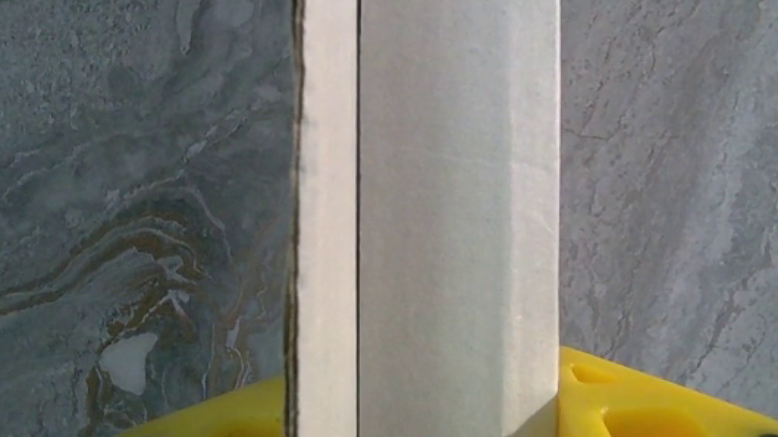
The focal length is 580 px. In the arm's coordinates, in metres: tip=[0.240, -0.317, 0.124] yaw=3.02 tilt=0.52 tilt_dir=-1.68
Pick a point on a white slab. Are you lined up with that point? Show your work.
White slab: pixel (323, 302)
Going straight down, the gripper lands at: (451, 381)
Offset right in the picture ≈ -0.011 m
Offset up in the picture ≈ 0.019 m
Picture right, in the arm's axes = (cos(yaw), sin(yaw)) = (cos(3.02), sin(3.02)) = (-0.993, 0.121)
Picture up, in the arm's axes = (-sin(yaw), cos(yaw)) = (-0.121, -0.993)
Move = offset right * picture right + offset up * picture up = -0.011 * (-0.993, 0.121) + 0.019 * (-0.121, -0.993) = (0.009, -0.020) m
Goal = tip + move = (0.240, -0.317) + (0.009, -0.020) = (0.249, -0.337) m
Distance to move = sqrt(0.009^2 + (-0.020)^2) = 0.022 m
Lined up (within 0.02 m)? 0.022 >= 0.02, so no
